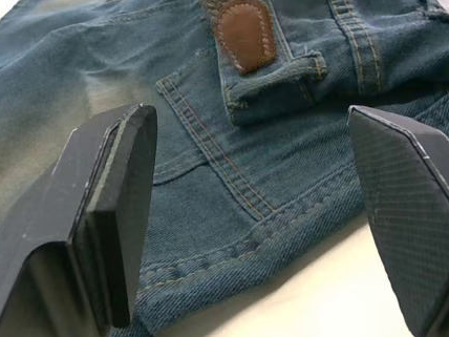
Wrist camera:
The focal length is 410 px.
distance from camera to the tan leather @ x=242, y=32: 23.5 cm
the tan leather @ x=242, y=32 grip opening: 3.0 cm
